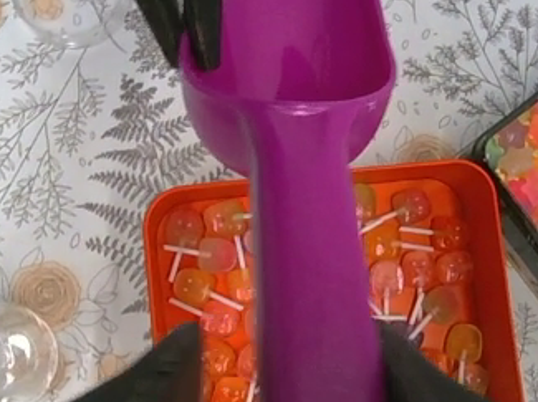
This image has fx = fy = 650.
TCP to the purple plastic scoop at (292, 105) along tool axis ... 3.9 cm.
